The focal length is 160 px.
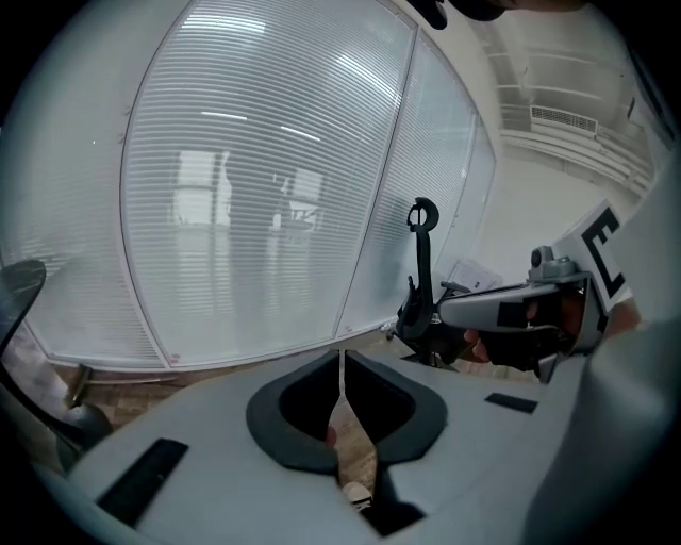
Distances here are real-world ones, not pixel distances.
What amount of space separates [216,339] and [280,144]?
37.04 inches

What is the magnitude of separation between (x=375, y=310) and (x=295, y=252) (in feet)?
2.844

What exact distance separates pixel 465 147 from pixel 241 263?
1.981 m

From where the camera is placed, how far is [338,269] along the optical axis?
90.6 cm

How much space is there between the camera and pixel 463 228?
65.58 inches

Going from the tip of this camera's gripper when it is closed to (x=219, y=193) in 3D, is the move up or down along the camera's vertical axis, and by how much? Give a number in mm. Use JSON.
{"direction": "up", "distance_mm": 333}

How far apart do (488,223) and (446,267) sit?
129.6 centimetres

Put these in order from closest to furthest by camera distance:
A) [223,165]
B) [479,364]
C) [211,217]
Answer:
[223,165], [211,217], [479,364]

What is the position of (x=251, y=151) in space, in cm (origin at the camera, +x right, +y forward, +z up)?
(-31.9, 44.5, 42.7)

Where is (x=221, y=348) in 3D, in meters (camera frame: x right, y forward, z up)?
(-0.655, 0.710, -0.418)

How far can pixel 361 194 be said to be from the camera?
2.502 ft

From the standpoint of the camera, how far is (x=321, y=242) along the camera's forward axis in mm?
772

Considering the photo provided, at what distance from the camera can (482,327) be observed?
4.12 inches

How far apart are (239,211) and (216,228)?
0.109 meters

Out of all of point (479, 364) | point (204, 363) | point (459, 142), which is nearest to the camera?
point (204, 363)

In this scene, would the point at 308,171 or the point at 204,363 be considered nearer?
the point at 308,171

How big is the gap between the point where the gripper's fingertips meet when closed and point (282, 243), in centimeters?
64.4

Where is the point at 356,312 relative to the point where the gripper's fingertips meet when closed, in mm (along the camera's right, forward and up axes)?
(106, 1070, -248)

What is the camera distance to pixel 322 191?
65.8cm

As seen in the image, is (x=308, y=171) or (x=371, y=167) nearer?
(x=308, y=171)

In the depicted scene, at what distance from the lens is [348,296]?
3.412ft

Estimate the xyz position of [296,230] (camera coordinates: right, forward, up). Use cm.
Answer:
(-19.9, 67.8, 18.4)

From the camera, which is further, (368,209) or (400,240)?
(400,240)

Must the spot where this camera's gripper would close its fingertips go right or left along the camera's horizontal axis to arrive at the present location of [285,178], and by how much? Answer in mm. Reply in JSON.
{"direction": "left", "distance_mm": 226}

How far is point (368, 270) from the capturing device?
1034mm

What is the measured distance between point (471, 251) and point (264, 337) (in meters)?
3.049

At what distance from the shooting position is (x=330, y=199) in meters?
0.694
